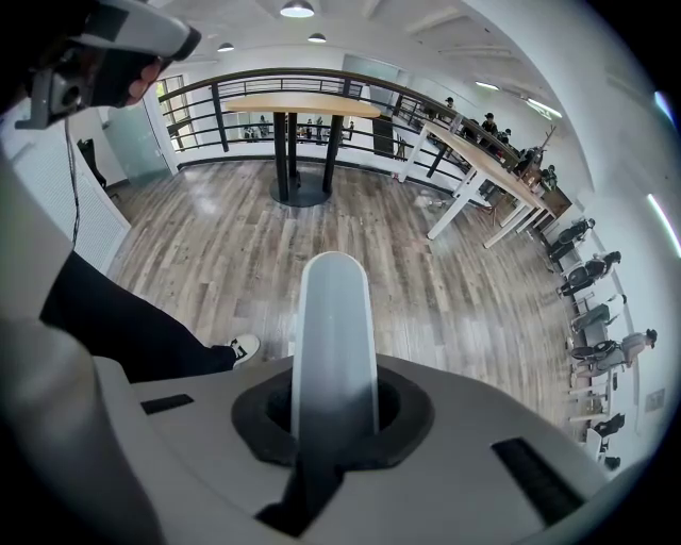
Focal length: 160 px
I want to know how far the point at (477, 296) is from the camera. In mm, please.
Close to 1101 mm.

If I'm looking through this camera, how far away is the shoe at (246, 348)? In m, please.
Roughly 0.666 m.

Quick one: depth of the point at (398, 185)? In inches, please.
Roughly 65.5 in.

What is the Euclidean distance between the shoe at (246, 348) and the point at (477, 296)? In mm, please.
Estimated: 1680 mm.

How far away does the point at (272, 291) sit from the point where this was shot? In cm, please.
Somewhere near 87.1 cm.

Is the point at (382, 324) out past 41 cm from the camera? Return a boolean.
true

